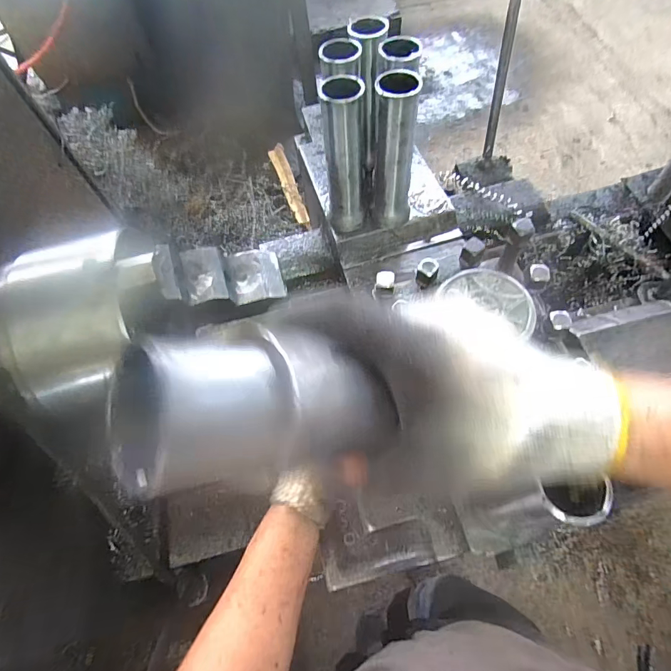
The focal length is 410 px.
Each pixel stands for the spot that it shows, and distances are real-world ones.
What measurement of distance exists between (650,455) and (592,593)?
1.316 m

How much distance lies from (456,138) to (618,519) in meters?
1.692

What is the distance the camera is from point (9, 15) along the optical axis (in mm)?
1734

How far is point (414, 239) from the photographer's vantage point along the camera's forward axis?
60.1 cm

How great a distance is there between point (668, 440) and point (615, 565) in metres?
1.345

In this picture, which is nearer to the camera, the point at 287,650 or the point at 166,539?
the point at 287,650

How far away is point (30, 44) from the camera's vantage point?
5.949 feet

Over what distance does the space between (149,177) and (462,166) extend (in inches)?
41.50

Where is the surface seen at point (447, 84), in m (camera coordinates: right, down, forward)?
(0.591, -1.326, 2.150)

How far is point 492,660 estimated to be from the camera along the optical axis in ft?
0.978

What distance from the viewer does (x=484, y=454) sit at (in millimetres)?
171

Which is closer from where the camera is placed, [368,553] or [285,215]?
[368,553]

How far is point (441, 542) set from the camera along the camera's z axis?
1.492ft

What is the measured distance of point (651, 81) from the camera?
6.798 ft

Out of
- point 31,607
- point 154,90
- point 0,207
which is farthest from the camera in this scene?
point 154,90

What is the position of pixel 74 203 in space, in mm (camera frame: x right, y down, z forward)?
(-462, -235, 721)

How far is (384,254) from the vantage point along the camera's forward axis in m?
0.590

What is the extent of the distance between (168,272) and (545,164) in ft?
6.381

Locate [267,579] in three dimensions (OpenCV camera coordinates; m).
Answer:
(-0.058, 0.207, 0.345)

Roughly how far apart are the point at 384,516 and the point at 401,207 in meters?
0.405

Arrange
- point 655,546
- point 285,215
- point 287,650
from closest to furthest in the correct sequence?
1. point 287,650
2. point 655,546
3. point 285,215

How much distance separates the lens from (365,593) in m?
1.201

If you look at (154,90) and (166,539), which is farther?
(154,90)
